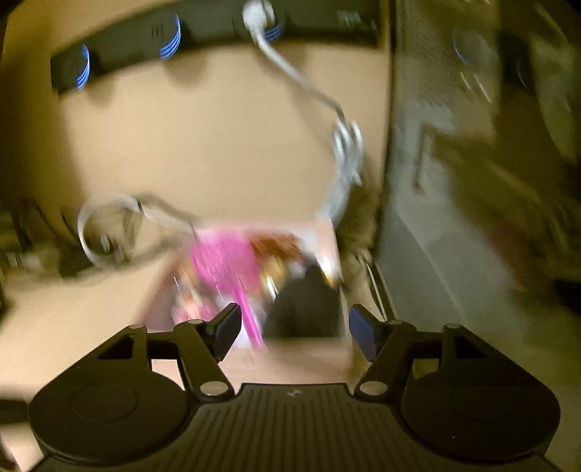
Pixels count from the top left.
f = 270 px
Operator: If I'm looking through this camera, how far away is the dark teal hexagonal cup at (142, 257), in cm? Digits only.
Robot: not visible
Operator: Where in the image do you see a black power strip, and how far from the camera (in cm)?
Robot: (217, 32), 24.4 cm
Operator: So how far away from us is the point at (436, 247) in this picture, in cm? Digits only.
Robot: 21.0
